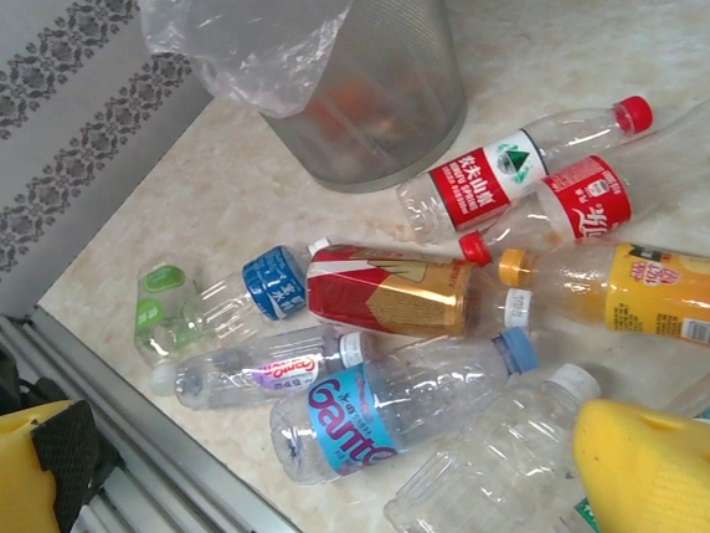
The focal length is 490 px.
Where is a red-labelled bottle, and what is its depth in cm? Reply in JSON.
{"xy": [468, 190], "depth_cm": 42.7}
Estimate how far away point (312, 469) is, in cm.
34.6
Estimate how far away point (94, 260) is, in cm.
72.8
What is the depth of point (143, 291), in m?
0.537
